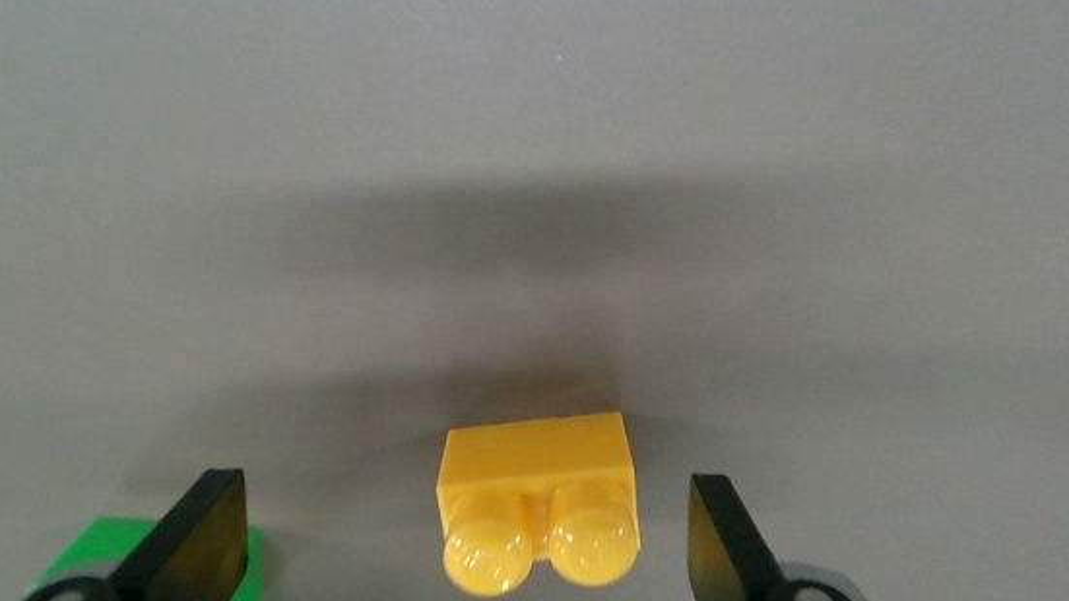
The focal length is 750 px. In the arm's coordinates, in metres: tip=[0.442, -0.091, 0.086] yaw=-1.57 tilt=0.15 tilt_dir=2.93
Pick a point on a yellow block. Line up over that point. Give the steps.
Yellow block: pixel (532, 489)
Going straight down, the gripper lands at: (497, 320)
Offset right in the picture: about 0.012 m
Offset up in the picture: about -0.043 m
Picture right, in the arm's axes = (cos(yaw), sin(yaw)) = (cos(-1.57), sin(-1.57)) = (0.001, -1.000)
Picture up, in the arm's axes = (-sin(yaw), cos(yaw)) = (1.000, 0.001)
Move = offset right * picture right + offset up * picture up = 0.012 * (0.001, -1.000) + (-0.043) * (1.000, 0.001) = (-0.043, -0.012) m
Target = tip + move = (0.442, -0.091) + (-0.043, -0.012) = (0.399, -0.103) m
Distance to move = sqrt((-0.043)^2 + (-0.012)^2) = 0.045 m
Already lined up (within 0.02 m)? 0.045 >= 0.02, so no
